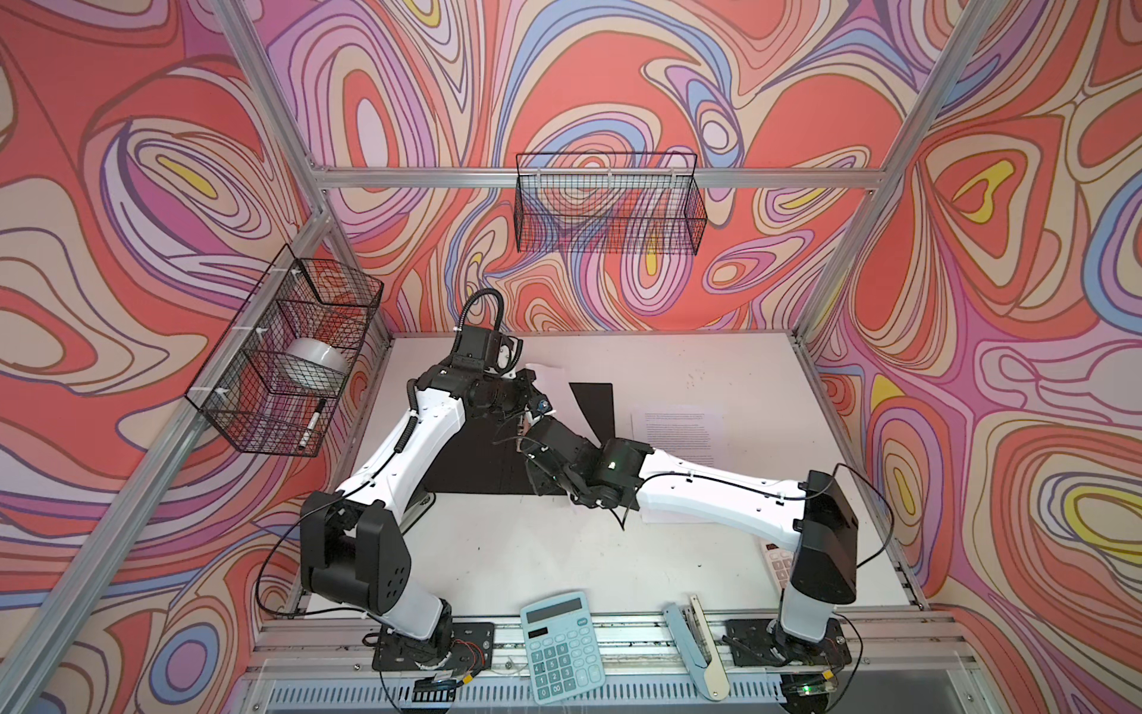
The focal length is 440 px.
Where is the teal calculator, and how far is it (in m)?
(561, 641), 0.734 m
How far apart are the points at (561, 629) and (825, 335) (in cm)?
99.2
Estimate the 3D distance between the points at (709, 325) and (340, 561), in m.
1.093
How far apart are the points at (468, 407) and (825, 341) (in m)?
1.017
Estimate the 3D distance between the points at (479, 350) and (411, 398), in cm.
14.2
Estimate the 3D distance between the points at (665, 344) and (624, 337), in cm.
12.2
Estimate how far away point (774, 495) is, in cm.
46.8
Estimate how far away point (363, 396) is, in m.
1.154
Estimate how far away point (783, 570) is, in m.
0.816
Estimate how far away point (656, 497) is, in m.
0.516
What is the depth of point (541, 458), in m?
0.572
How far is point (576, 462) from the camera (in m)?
0.566
